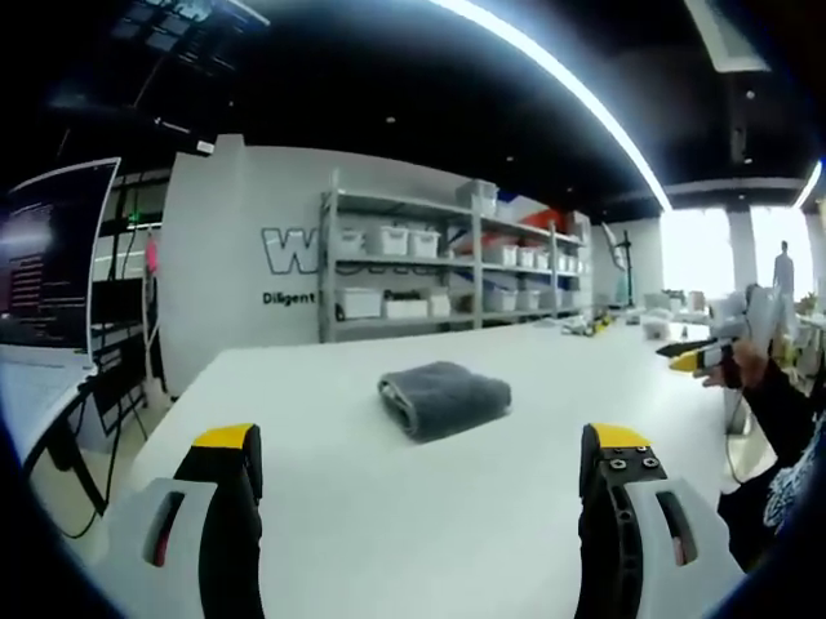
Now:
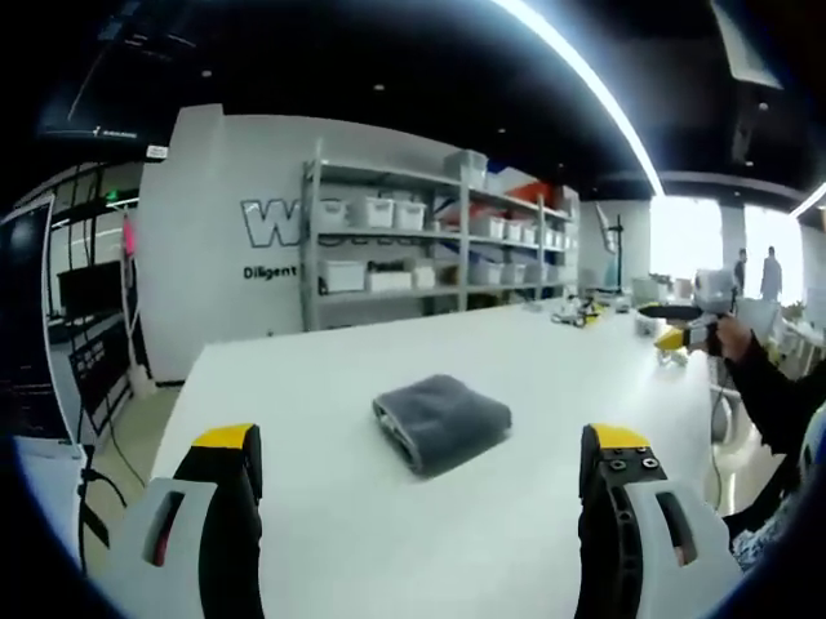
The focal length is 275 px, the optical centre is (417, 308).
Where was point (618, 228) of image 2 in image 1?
[626, 244]
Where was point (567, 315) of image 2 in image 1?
[576, 326]
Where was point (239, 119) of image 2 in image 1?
[260, 150]
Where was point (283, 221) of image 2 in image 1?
[302, 249]
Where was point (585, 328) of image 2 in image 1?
[594, 336]
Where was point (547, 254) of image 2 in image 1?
[561, 279]
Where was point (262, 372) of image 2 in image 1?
[278, 368]
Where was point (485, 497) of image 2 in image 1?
[483, 458]
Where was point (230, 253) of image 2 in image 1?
[250, 279]
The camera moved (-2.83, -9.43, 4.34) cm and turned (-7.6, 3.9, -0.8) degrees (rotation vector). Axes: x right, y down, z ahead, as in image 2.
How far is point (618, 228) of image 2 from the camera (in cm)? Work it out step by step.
Match in image 1: (626, 244)
Lens distortion: too large to triangulate
Estimated depth: about 176.6 cm
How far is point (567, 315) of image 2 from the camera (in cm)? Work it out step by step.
Match in image 1: (576, 326)
Lens distortion: too large to triangulate
Estimated depth: about 117.3 cm
